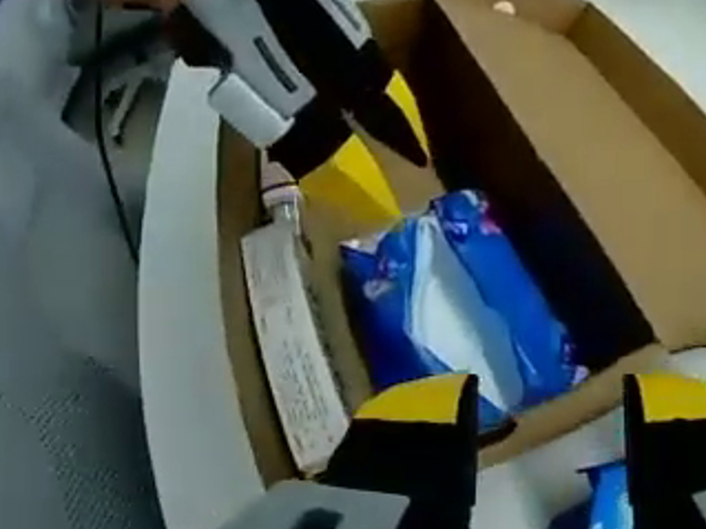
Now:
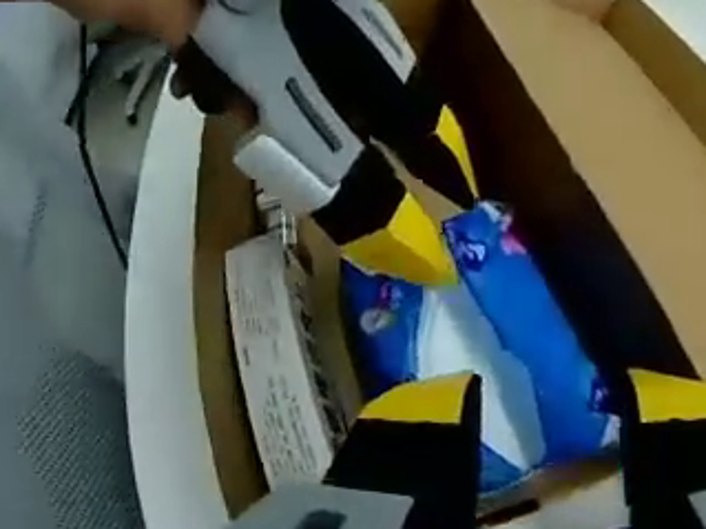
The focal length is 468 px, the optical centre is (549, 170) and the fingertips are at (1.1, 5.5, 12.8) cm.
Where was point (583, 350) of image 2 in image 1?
[551, 310]
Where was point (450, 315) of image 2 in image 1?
[439, 279]
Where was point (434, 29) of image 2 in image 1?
[416, 44]
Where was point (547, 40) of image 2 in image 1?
[517, 52]
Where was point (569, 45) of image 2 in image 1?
[537, 55]
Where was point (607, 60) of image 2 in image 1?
[572, 69]
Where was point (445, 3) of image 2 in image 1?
[425, 21]
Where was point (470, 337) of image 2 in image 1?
[456, 298]
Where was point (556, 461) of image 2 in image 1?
[532, 403]
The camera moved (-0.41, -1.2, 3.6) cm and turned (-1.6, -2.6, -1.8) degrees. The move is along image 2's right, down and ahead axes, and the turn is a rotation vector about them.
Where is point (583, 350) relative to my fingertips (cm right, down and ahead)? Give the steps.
In image 1: (551, 310)
Lens distortion: too large to triangulate
Estimated depth ≈ 18.0 cm
Right of the camera ≈ 1.4 cm
Down from the camera ≈ 7.3 cm
Offset = (right, down, depth) - fingertips = (1.4, 7.3, 18.0) - (1.1, 5.5, 12.8) = (0.3, 1.8, 5.2) cm
Would closing now pinch that exact spot? no
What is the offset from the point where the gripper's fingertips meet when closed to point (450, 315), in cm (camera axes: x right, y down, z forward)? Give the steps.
In image 1: (439, 279)
Lens distortion: small
With the camera's turn undone = (439, 279) rotated by (1.6, 2.6, 1.8) degrees = (459, 261)
Shift in y = 261 - 315 = -54 px
Pixels from centre = 261 - 170 = 91 px
Depth = (focal length × move down - pixels from centre × move ahead) / shift = (468 × (-1.2) - 91 × 3.6) / (-54) = (-561.6 - 327.6) / (-54) = -889.2 / (-54) = 16.5 cm
Right of the camera ≈ -3.7 cm
Down from the camera ≈ 5.4 cm
Offset = (right, down, depth) - fingertips = (-3.7, 5.4, 16.5) - (1.1, 5.5, 12.8) = (-4.8, -0.1, 3.7) cm
Would closing now pinch that exact spot? no
